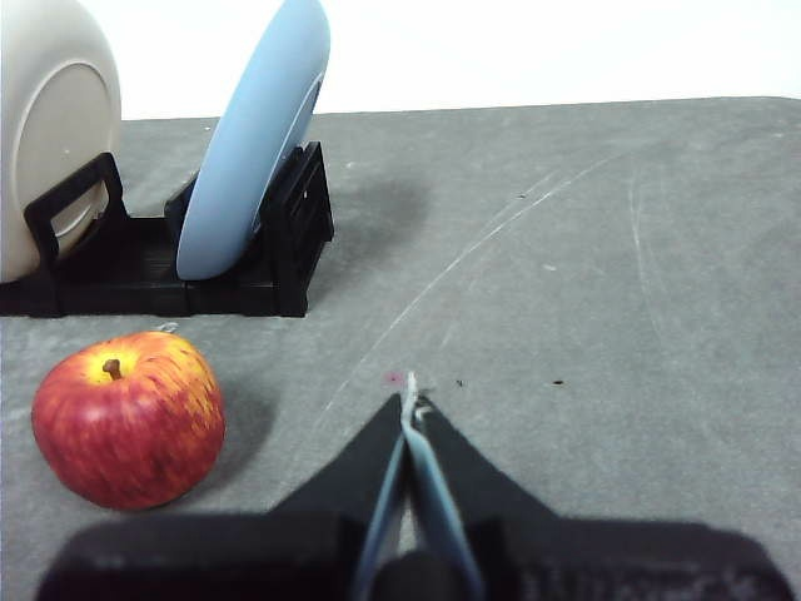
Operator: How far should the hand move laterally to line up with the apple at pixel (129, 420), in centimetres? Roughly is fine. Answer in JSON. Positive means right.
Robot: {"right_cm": -11}
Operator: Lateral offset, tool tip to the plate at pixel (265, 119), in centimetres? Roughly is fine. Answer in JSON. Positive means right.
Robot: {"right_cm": -7}
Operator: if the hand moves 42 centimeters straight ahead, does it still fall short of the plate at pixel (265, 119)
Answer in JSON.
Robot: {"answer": false}
